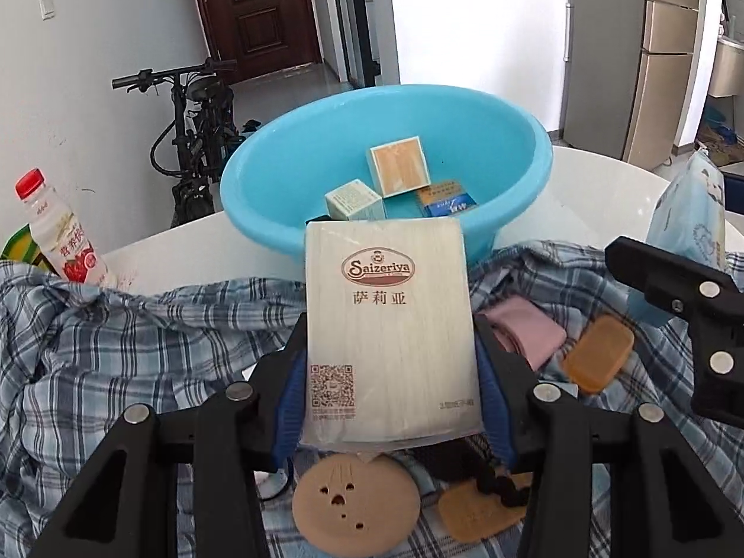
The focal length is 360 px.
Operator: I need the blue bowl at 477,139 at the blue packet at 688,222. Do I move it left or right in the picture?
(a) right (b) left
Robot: a
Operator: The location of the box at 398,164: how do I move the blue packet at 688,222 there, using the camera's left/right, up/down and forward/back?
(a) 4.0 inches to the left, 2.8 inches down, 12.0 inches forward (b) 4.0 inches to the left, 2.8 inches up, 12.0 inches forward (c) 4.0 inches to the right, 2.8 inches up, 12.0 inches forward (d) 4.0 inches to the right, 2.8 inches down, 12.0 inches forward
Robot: b
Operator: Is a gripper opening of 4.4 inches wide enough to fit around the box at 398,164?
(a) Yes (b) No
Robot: a
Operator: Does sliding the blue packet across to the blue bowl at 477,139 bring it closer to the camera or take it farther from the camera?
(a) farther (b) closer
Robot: a
